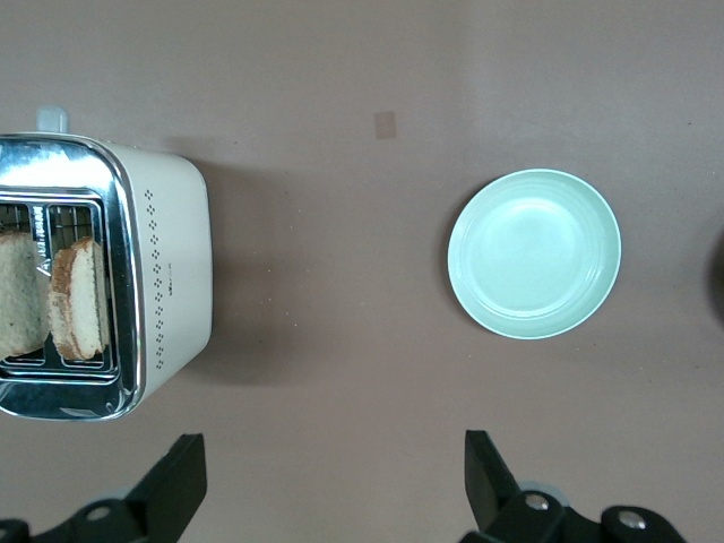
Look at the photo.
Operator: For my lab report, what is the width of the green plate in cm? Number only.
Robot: 20.1
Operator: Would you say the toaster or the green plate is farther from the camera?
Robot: green plate
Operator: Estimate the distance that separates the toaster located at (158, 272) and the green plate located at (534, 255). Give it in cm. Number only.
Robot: 41.0
